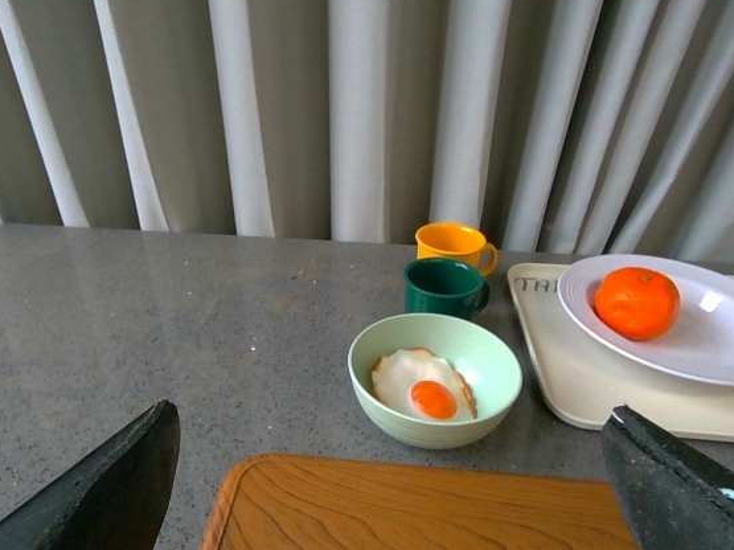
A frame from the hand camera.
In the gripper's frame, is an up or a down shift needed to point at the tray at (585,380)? down
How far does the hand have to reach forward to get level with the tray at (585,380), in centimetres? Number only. 29.9
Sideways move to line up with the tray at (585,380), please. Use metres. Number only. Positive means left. -0.212
